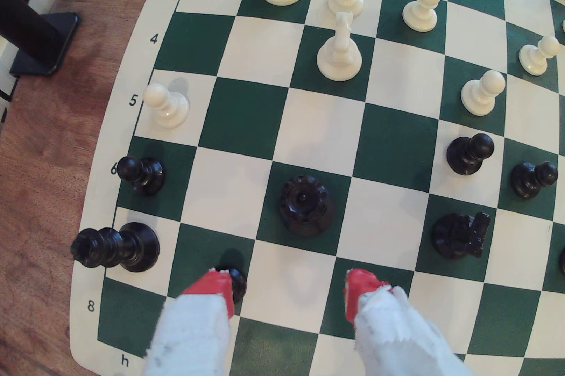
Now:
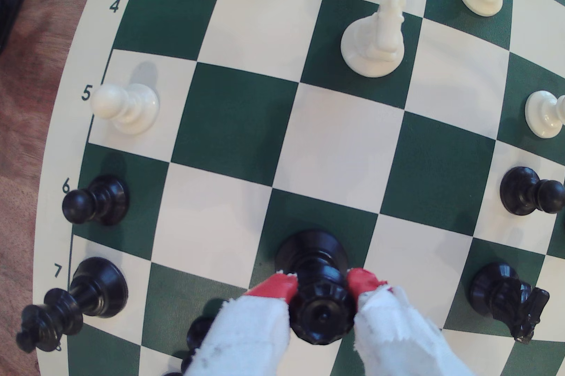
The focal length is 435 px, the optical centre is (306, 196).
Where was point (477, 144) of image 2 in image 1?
[424, 123]
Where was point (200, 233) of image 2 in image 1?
[219, 197]
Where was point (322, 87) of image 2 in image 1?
[305, 90]
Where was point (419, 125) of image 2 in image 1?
[377, 112]
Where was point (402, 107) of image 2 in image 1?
[364, 100]
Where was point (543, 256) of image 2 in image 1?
[494, 209]
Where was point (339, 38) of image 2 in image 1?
[316, 56]
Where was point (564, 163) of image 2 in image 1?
[502, 134]
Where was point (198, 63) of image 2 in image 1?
[217, 78]
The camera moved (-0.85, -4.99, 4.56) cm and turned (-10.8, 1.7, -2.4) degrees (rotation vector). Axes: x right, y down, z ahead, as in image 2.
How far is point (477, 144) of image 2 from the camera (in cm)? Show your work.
Same point in image 1: (424, 123)
Lens distortion: too large to triangulate
Estimated depth ≈ 14.1 cm
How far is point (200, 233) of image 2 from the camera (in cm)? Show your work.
Same point in image 1: (219, 197)
Lens distortion: small
With the camera's turn undone = (219, 197) rotated by (10.8, -1.7, 2.4) degrees = (206, 110)
Shift in y = 110 − 233 = -123 px
Pixels from centre = 110 − 196 = -86 px
Depth = (focal length × move down − pixels from centre × move ahead) ÷ shift = (435 × (-4.99) − (-86) × 4.56) ÷ (-123) = (-2170.65 − (-392.16)) ÷ (-123) = -1778.49 ÷ (-123) = 14.5 cm
